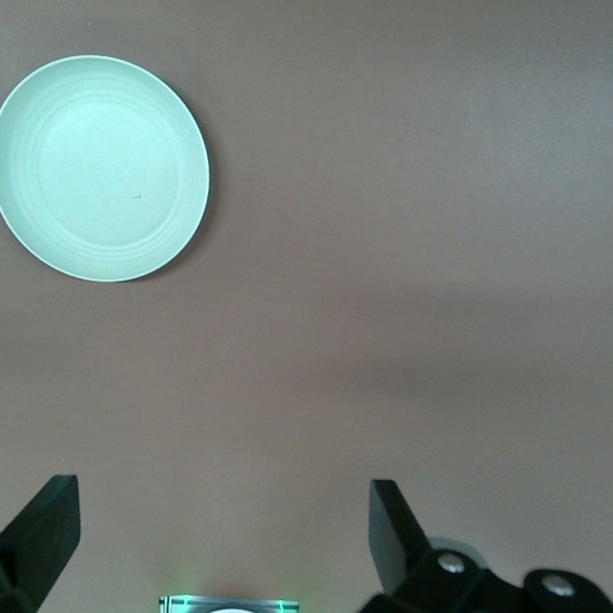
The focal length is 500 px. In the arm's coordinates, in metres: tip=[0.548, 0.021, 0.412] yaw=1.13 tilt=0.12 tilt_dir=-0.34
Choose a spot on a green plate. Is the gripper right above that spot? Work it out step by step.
Green plate: at (98, 166)
Going straight down, the gripper lands at: (243, 277)
Gap right in the picture ≈ -0.151 m
Gap up in the picture ≈ 0.122 m
Picture right, in the arm's axes = (cos(yaw), sin(yaw)) = (cos(1.13), sin(1.13)) = (0.427, 0.904)
Picture up, in the arm's axes = (-sin(yaw), cos(yaw)) = (-0.904, 0.427)
Move = gap right * picture right + gap up * picture up = -0.151 * (0.427, 0.904) + 0.122 * (-0.904, 0.427) = (-0.175, -0.084) m
Target = tip + move = (0.548, 0.021) + (-0.175, -0.084) = (0.373, -0.063) m
Length of the move = sqrt((-0.175)^2 + (-0.084)^2) = 0.194 m
Lined up (within 0.02 m)? 0.194 >= 0.02, so no
